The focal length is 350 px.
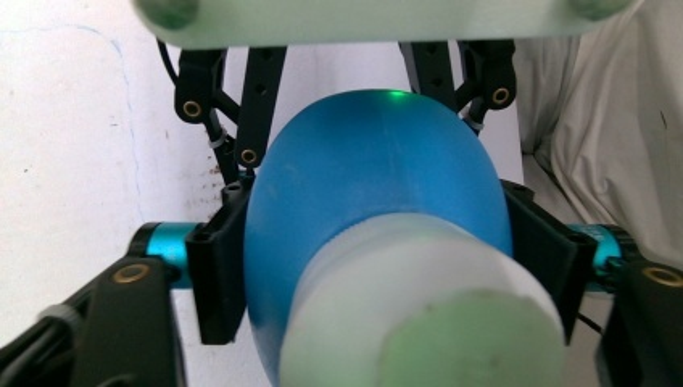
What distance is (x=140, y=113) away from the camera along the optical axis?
26.1cm

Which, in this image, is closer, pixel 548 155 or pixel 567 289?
pixel 567 289

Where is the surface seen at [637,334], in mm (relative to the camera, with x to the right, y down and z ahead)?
(52, 25, 61)

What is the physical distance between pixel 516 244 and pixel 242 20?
80 millimetres

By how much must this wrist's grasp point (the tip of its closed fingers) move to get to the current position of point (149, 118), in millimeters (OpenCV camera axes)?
(-155, -64, 148)

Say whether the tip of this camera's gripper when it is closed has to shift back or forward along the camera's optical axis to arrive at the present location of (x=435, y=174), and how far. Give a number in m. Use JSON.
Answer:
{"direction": "back", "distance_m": 0.037}

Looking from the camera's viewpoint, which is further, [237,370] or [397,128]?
[237,370]

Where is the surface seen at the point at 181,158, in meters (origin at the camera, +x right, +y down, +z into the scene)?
(-0.122, -0.026, 0.264)

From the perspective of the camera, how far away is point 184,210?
265 mm

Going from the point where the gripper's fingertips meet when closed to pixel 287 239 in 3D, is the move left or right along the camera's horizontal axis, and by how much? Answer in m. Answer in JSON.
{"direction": "left", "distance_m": 0.021}

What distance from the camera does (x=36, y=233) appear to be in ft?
0.85

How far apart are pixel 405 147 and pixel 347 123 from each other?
0.01m

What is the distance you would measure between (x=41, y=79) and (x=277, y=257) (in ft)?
0.96

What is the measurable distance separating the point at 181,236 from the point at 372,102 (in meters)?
0.06

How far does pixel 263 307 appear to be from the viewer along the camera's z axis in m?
0.08

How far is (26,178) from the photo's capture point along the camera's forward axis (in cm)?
25.7

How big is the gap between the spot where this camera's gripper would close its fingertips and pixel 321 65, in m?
0.19

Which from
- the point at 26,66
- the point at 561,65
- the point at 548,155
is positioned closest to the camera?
the point at 26,66

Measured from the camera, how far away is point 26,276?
258 millimetres

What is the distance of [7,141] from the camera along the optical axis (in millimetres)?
255

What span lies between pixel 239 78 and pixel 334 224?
0.23m

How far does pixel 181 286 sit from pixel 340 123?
5.3 centimetres

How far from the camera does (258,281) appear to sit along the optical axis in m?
0.08

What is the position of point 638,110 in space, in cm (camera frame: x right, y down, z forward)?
(30.6, -8.6, 35.7)

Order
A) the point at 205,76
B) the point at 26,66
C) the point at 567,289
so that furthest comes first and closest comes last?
the point at 26,66, the point at 205,76, the point at 567,289

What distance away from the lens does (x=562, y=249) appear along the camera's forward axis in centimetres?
7.4

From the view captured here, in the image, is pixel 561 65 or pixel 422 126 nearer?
pixel 422 126
